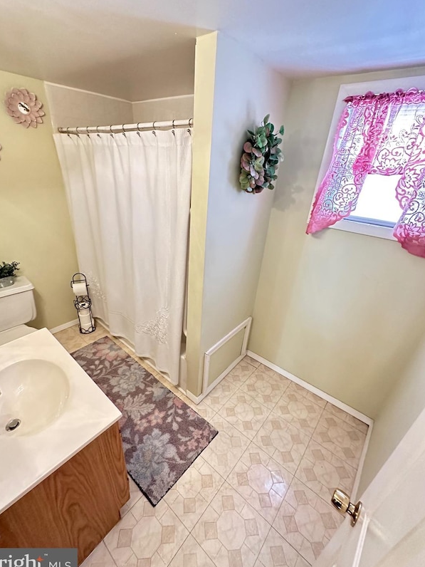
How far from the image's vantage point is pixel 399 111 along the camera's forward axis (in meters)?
1.17

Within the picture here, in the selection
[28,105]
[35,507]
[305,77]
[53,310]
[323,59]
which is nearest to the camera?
[35,507]

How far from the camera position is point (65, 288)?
2248 mm

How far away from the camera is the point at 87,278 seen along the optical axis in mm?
2195

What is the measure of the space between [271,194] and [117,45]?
1136 millimetres

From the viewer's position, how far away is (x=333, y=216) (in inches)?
56.9

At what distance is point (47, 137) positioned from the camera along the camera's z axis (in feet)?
5.66

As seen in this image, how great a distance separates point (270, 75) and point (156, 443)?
2.22m

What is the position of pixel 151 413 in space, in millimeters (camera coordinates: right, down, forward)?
(-433, 918, 1700)

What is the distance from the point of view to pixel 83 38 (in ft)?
3.15

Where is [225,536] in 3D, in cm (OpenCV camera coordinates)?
(6, 123, 119)

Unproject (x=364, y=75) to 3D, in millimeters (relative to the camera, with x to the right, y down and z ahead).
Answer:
(772, -1066, 1202)

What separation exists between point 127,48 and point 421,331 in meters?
2.09

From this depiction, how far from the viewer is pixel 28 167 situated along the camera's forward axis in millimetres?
1713

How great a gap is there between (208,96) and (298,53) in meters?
0.46

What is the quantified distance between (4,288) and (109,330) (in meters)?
0.91

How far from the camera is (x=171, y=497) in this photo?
130 centimetres

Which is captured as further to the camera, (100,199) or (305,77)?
(100,199)

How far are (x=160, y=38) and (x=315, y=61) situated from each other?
2.33 feet

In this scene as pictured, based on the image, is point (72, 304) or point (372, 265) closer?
point (372, 265)

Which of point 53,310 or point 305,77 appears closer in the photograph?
point 305,77

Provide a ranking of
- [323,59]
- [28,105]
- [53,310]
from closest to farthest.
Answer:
[323,59], [28,105], [53,310]

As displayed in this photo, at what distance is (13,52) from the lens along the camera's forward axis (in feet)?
3.75
